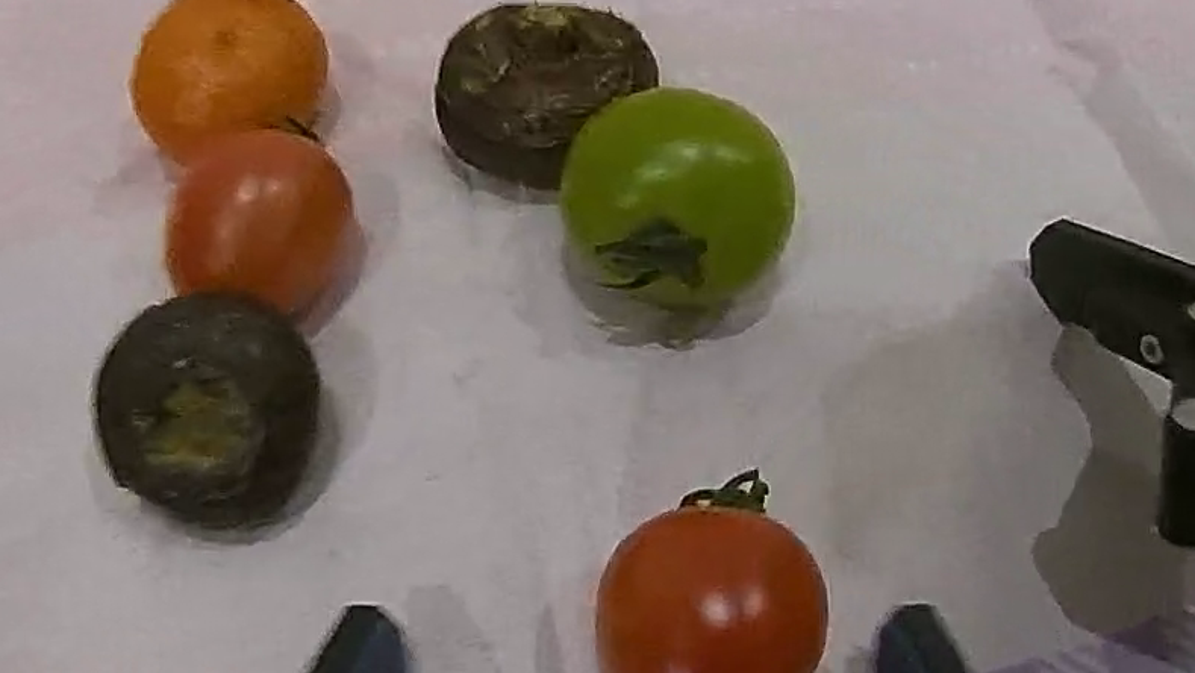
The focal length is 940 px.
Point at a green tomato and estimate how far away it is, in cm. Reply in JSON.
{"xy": [679, 188], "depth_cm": 13.6}
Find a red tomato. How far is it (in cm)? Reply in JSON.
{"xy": [712, 599], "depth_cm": 11.2}
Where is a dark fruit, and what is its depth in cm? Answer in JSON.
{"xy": [208, 394], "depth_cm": 12.4}
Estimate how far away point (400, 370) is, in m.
0.153
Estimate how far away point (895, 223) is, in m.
0.172
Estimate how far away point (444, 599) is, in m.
0.136
